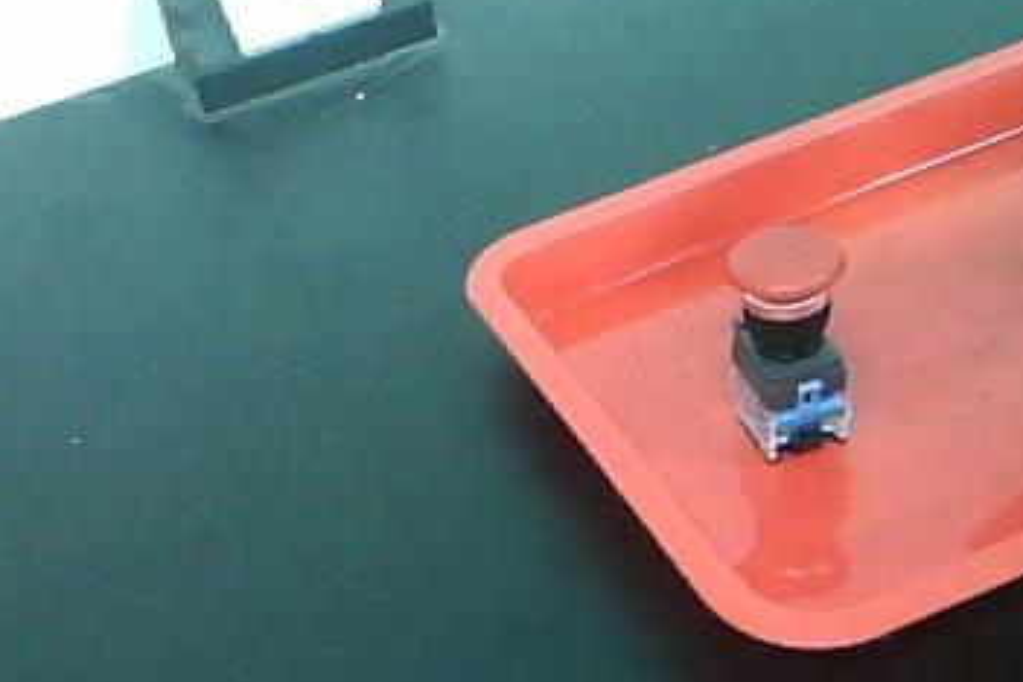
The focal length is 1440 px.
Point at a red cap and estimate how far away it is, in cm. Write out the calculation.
Location: (782, 269)
Edge pixels: (730, 272), (840, 272)
Size in the image = 840 - 730 = 110 px
Physical size: about 3.5 cm
Depth = focal length * physical size / size in the image = 1440 * 3.5 / 110 = 45.8 cm
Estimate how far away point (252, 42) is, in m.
0.817
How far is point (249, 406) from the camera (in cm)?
60.5
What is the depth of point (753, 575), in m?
0.472
